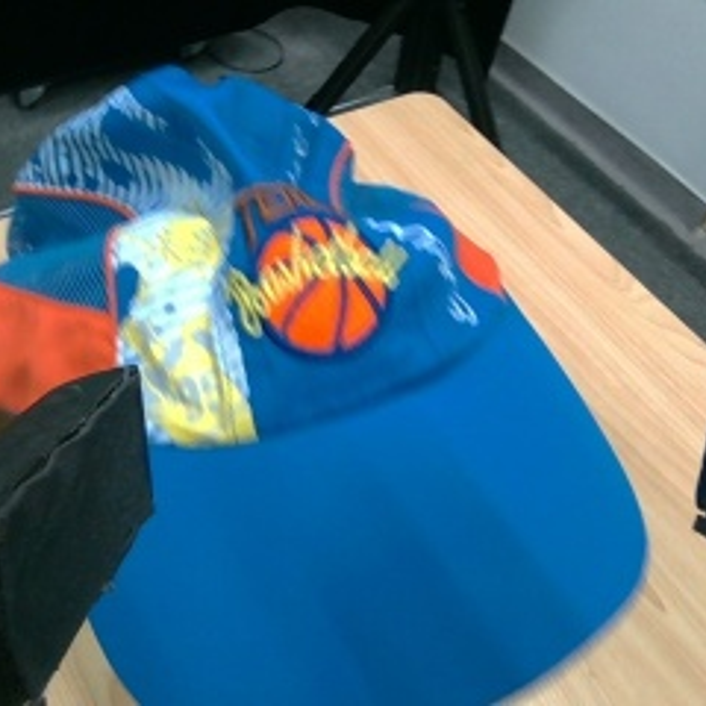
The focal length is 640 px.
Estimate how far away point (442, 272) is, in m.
0.174
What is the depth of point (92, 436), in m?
0.076
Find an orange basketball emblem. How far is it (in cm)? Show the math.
Position in the image: (325, 277)
Opposite edges: (259, 256), (380, 316)
Span in pixels = sqrt((380 - 259)**2 + (316 - 256)**2) = 135 px
Physical span ~ 3.2 cm
Depth = focal length * physical span / span in pixels = 640 * 3.2 / 135 = 15.2 cm
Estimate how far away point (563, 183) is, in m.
1.549
